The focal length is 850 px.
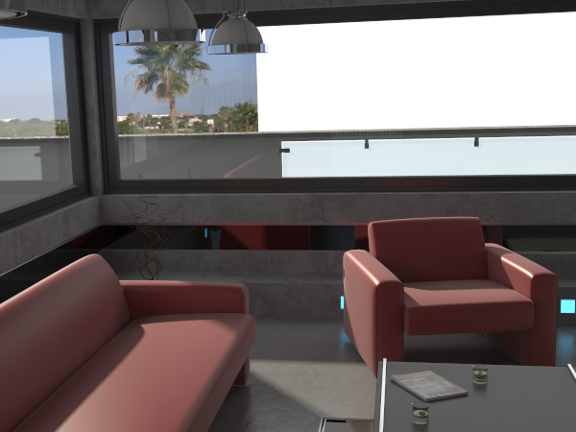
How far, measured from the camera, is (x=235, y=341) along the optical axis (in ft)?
15.2

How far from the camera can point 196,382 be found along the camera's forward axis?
3974 mm

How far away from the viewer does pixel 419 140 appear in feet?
23.3

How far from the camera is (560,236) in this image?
22.6ft

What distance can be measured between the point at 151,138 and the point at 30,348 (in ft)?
12.1

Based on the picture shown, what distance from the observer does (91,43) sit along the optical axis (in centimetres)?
715

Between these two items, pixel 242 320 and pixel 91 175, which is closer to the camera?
pixel 242 320

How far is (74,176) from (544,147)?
12.7 feet

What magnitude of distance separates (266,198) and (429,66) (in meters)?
1.69

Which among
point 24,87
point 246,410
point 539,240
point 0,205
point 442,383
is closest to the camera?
point 442,383

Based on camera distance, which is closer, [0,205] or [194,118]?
[0,205]

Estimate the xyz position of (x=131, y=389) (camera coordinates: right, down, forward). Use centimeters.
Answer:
(-73, 81, 391)

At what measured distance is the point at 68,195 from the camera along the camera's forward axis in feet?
22.5

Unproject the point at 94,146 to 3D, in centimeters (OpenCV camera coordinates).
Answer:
(-166, -60, 725)

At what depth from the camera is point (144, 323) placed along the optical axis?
5093mm

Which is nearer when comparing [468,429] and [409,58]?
[468,429]

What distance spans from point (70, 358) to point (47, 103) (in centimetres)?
291

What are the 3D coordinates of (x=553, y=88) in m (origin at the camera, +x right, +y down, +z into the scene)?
(2.08, -1.00, 6.90)

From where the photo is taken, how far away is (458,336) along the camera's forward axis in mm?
6372

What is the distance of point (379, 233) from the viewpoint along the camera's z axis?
6.11 metres

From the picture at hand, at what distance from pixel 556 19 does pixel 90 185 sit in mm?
4015

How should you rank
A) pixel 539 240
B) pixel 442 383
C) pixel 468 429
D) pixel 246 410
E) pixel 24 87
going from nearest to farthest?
pixel 468 429, pixel 442 383, pixel 246 410, pixel 24 87, pixel 539 240

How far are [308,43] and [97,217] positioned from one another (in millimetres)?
2310
